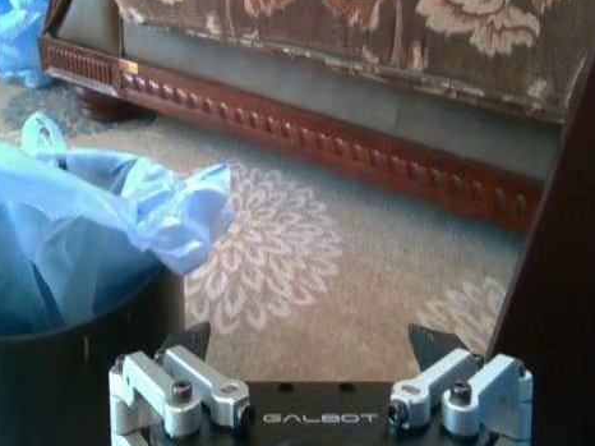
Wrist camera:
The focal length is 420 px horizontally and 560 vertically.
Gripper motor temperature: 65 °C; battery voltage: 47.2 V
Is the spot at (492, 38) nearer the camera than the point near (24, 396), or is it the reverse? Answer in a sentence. Looking at the spot at (492, 38) and the point near (24, 396), the camera sits closer to the point near (24, 396).
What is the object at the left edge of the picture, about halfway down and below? It's a dark bin lined with a light blue plastic bag.
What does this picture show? It shows a gripper over a patterned carpet, beside a dark bin with a blue plastic liner and in front of floral furniture with carved wooden trim.
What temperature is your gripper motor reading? My gripper motor is reading 65 °C.
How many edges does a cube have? Twelve edges.
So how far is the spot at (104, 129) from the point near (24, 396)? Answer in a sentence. The distance of the spot at (104, 129) from the point near (24, 396) is about 88 cm.
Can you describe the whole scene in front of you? I'm looking down at a beige carpet with pale flower patterns, with my gripper's silver and black jaws at the bottom of the view. On the left is a dark bin lined with a light blue plastic bag, and another blue bag is in the top left corner. Across the top is a piece of furniture with carved reddish-brown wood trim and brown floral fabric.
